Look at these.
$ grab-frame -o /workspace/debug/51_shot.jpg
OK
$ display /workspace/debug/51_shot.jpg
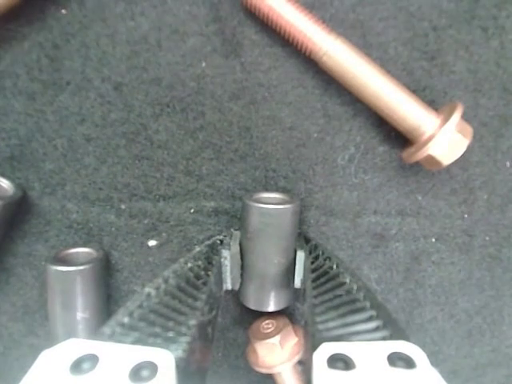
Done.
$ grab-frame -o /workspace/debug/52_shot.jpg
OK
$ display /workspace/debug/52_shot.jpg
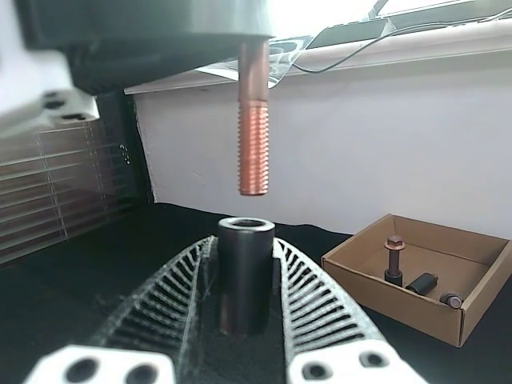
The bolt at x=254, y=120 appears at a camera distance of 12.3 centimeters.
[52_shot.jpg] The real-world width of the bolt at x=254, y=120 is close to 1.0 centimeters.
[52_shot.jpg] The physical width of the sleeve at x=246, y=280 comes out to 1.9 centimeters.
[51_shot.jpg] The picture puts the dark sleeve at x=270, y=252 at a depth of 10.7 centimeters.
